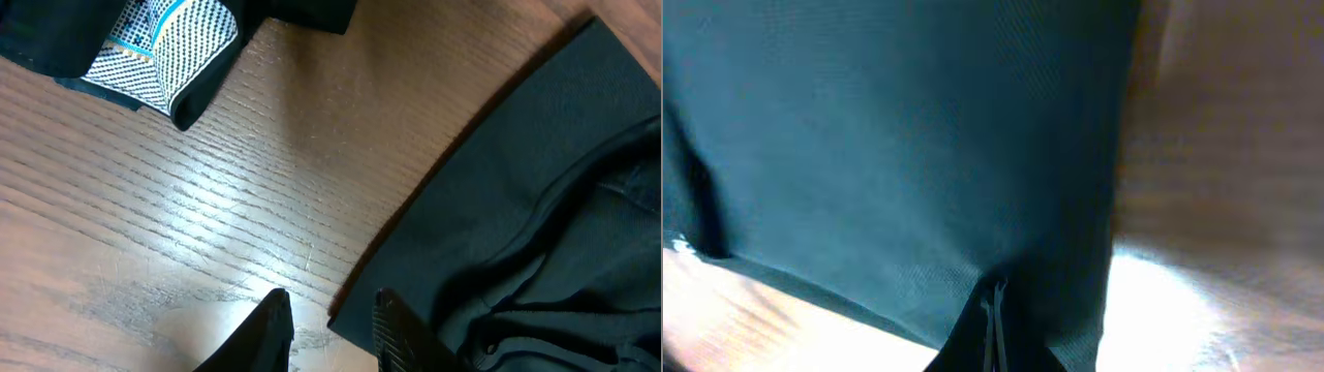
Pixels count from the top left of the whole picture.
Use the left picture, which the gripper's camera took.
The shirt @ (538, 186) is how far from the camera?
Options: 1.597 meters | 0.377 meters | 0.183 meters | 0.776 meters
0.183 meters
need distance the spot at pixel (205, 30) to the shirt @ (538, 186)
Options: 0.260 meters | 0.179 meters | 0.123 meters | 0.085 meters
0.179 meters
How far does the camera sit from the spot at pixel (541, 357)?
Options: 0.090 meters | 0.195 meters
0.195 meters
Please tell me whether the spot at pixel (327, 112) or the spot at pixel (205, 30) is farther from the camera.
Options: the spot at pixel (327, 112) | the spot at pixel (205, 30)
the spot at pixel (327, 112)
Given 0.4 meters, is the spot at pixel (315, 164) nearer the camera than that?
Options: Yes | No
Yes
